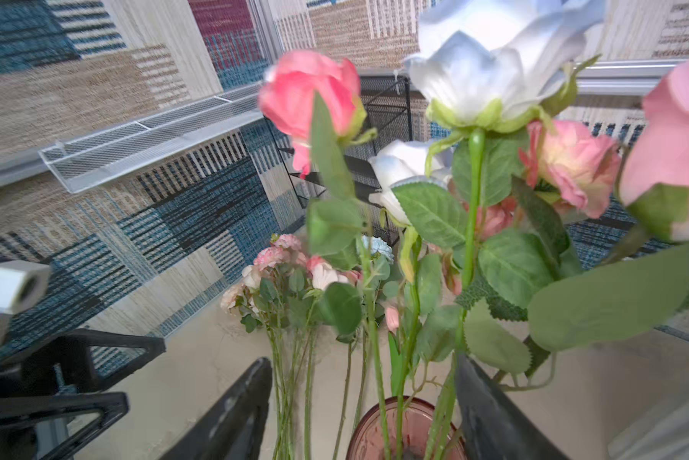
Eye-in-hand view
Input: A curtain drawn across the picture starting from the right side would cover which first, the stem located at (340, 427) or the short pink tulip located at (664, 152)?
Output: The short pink tulip
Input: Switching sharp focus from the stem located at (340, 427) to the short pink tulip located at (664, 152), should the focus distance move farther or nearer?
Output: Nearer
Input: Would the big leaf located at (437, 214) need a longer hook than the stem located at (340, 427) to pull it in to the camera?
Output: No
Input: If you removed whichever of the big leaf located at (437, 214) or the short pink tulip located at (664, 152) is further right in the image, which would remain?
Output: The big leaf
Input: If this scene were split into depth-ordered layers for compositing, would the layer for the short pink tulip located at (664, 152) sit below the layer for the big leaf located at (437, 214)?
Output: No
